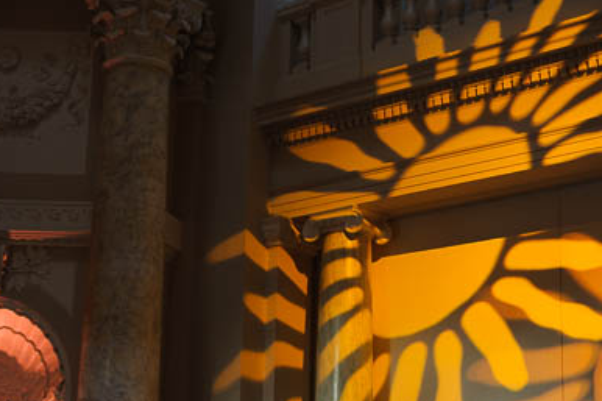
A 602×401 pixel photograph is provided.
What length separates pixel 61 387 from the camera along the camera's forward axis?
10264 millimetres

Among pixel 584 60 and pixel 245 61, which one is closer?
pixel 584 60

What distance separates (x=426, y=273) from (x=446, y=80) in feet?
5.52

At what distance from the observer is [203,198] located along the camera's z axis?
34.3 feet

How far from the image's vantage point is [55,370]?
1037cm

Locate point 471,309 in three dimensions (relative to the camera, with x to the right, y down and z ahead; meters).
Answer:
(1.40, 0.89, 9.80)

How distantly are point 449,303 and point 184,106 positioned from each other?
2.93 meters

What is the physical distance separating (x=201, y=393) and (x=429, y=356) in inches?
75.4

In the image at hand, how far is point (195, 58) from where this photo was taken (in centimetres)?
1066

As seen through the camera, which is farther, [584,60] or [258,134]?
[258,134]

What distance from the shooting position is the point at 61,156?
34.9 ft

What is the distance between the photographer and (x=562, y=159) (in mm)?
8956

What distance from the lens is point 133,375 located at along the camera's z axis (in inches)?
364

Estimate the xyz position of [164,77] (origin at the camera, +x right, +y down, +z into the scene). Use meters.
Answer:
(-1.14, -1.02, 10.11)

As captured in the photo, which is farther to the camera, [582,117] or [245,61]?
[245,61]

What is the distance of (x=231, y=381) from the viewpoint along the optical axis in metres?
9.75

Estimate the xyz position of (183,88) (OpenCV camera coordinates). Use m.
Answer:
(-1.04, -0.99, 10.70)

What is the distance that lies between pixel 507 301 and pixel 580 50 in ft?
6.85

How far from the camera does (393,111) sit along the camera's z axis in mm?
9848

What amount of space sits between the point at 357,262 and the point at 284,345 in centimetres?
93

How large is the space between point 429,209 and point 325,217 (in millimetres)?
895
